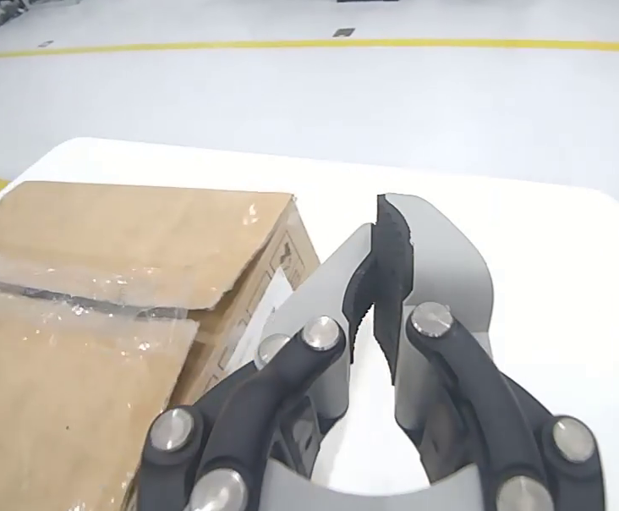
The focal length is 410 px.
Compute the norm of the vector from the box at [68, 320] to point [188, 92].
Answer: Approximately 2239 mm
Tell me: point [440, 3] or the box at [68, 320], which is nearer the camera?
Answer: The box at [68, 320]
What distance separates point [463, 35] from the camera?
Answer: Approximately 2010 mm
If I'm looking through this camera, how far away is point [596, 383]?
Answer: Approximately 315 mm
